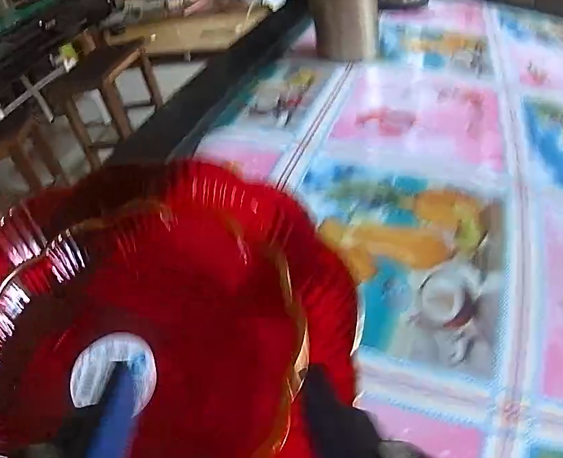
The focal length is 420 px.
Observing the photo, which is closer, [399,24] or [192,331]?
[192,331]

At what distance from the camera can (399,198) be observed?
0.766 ft

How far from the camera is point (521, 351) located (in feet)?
0.521

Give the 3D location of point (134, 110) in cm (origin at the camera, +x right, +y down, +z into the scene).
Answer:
(-68.0, -57.3, 185.0)

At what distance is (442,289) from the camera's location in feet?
0.614

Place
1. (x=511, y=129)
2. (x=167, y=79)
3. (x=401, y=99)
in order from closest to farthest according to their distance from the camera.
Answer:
(x=511, y=129)
(x=401, y=99)
(x=167, y=79)

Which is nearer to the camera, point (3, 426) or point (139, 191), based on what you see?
point (3, 426)

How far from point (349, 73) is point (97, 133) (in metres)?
1.645

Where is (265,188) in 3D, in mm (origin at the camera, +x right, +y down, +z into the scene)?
(-7, -17, 181)

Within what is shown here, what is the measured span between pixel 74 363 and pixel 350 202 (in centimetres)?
16.8

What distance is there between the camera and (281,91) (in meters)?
0.340

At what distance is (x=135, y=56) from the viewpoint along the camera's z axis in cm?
146.9

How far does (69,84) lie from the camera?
1.321 m

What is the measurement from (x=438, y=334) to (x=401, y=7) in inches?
18.39

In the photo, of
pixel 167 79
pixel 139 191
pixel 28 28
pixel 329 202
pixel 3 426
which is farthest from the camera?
pixel 167 79

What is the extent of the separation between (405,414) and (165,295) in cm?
12.2

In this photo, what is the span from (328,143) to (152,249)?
0.460 ft

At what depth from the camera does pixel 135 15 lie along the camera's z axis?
1655mm

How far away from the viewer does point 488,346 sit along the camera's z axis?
163 millimetres

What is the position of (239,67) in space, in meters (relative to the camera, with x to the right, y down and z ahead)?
(-0.037, -0.159, 0.389)

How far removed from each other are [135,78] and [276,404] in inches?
90.51

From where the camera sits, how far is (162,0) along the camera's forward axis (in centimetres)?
238.6
